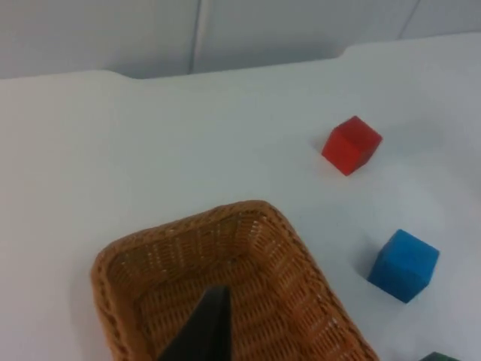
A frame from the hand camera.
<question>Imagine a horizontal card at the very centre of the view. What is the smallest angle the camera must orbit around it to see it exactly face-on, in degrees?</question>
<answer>41 degrees</answer>
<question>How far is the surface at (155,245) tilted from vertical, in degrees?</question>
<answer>17 degrees</answer>
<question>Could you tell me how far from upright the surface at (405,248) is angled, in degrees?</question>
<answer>89 degrees</answer>
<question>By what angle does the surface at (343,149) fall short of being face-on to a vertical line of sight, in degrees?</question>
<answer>89 degrees</answer>
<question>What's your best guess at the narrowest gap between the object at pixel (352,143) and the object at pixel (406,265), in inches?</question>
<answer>4.5 inches</answer>
